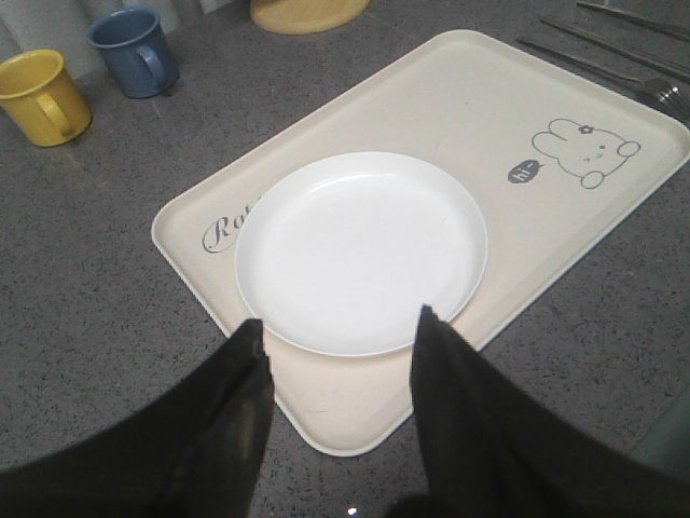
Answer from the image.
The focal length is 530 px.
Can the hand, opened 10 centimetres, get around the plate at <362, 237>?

No

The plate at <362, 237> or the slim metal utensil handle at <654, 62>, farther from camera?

The slim metal utensil handle

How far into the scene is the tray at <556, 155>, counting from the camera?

About 43.4 centimetres

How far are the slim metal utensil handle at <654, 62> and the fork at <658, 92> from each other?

About 4.5 centimetres

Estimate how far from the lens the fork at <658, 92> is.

About 46.4 centimetres

